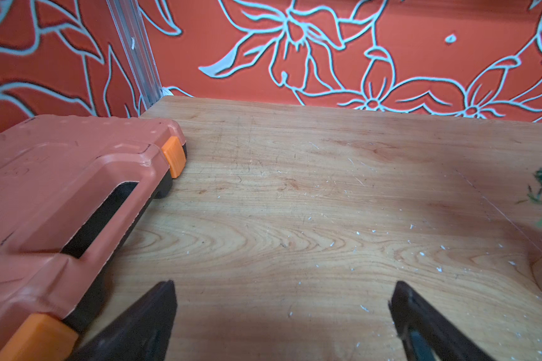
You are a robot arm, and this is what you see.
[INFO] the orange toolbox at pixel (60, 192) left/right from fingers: Left: 18.7 centimeters.
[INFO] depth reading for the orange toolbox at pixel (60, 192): 17.6 centimeters.
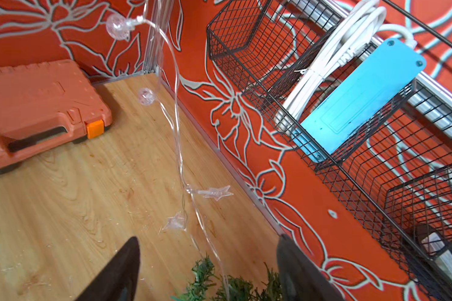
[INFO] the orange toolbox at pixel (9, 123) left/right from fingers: Left: 35.8 centimeters.
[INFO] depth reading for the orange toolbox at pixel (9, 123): 36.2 centimeters.
